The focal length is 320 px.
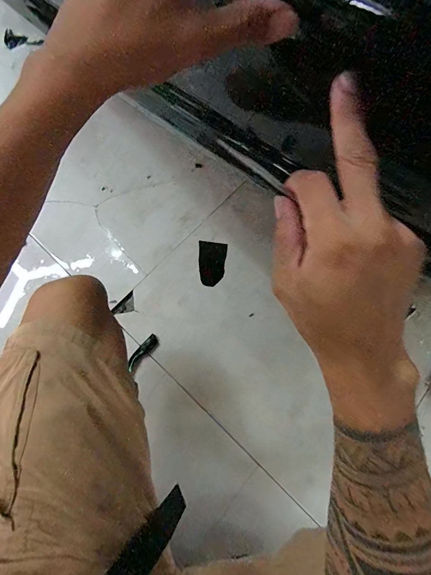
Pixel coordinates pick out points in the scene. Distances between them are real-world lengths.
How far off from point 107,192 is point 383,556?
2.623 ft

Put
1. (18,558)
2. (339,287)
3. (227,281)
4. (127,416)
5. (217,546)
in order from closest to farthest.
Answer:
(339,287) → (18,558) → (127,416) → (217,546) → (227,281)

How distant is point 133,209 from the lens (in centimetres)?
78.3

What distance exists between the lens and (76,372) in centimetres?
38.4

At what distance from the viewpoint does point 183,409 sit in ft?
2.16

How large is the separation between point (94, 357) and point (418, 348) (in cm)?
68.2

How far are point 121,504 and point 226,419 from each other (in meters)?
0.32

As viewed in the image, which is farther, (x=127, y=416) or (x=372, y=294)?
(x=127, y=416)

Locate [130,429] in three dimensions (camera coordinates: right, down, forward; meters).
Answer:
(-0.103, 0.169, 0.404)

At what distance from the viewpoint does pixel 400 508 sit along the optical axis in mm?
192

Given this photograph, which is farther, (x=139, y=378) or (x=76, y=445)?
(x=139, y=378)

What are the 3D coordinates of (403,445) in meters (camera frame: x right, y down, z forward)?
(0.105, 0.087, 0.191)

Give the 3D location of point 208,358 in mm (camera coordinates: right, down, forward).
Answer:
(-15, 143, 679)

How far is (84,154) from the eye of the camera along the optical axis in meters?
0.82

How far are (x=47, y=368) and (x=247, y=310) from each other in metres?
0.43

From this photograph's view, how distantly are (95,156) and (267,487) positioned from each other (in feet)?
2.74

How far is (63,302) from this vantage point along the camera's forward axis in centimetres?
40.9

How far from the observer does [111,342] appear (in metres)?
0.43

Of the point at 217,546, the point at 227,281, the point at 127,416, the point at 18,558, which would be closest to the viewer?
the point at 18,558

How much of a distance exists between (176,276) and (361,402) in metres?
0.58

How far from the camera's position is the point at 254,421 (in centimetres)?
65.8

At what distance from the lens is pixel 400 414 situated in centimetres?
19.0

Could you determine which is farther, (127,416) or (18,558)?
(127,416)
